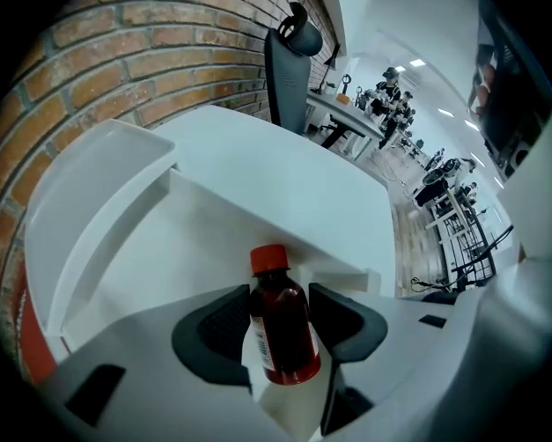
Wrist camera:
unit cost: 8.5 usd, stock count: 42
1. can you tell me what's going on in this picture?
a gripper is holding a small dark bottle with a red cap over a white surface, with a brick wall and a bright room full of equipment behind it.
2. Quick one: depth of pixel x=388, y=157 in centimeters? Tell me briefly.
It's roughly 267.3 centimetres from the lens.
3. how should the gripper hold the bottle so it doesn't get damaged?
grip it gently but firmly around the body and keep it upright.
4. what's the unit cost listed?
the unit cost is 8.5 usd.
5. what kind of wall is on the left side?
a brick wall
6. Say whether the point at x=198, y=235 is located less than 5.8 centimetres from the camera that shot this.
no
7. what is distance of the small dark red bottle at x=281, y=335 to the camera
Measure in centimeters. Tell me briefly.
Depth: 8.7 centimetres.
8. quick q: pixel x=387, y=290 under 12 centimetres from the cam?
no
